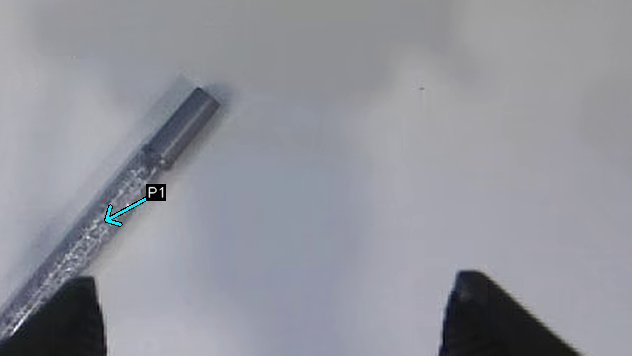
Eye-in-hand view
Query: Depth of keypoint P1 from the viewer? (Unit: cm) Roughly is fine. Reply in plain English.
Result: 28 cm from the camera.
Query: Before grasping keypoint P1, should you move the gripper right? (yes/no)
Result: No.
